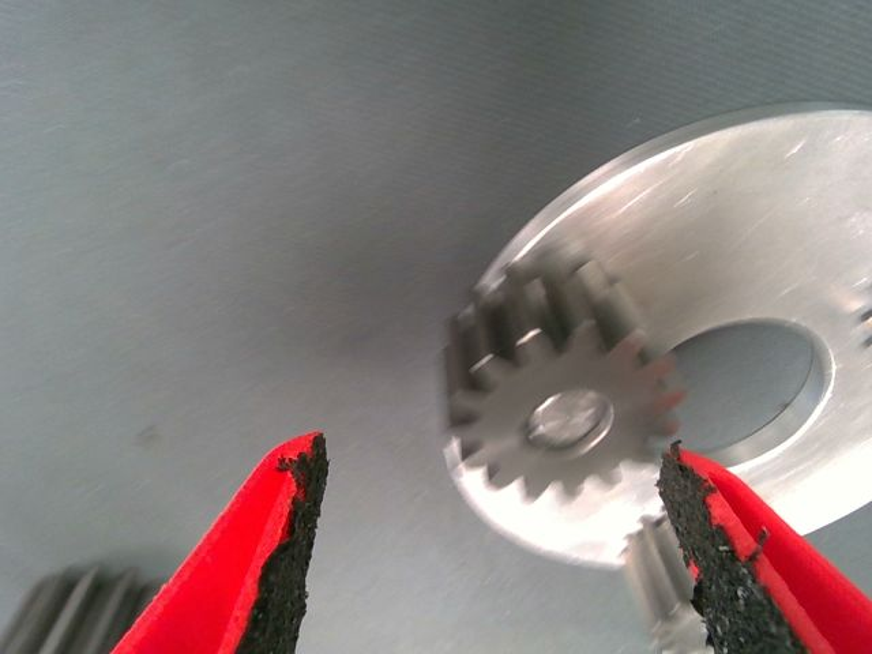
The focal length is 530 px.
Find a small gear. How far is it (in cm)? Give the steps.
Pixel: (562, 395)
Edges: (448, 394), (674, 366)
Size in the image = √((674 − 448)² + (394 − 366)²) = 228 px
True size ≈ 4.3 cm
Depth = focal length × true size / size in the image = 530 × 4.3 / 228 = 10.0 cm
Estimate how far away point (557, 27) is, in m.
0.091
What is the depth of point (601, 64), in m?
0.095
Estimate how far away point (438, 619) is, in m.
0.193
